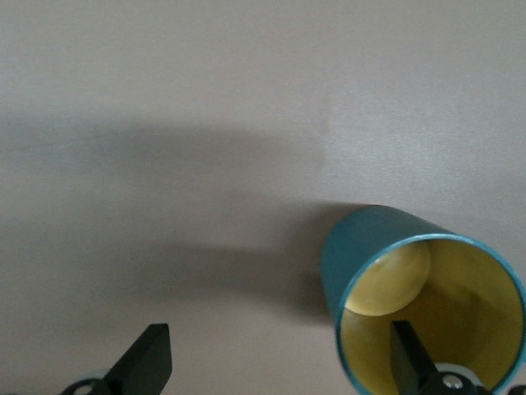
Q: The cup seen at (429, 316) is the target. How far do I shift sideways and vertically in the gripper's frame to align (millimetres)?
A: 85 to the right; 21 down
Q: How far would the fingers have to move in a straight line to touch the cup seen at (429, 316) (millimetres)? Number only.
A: 102
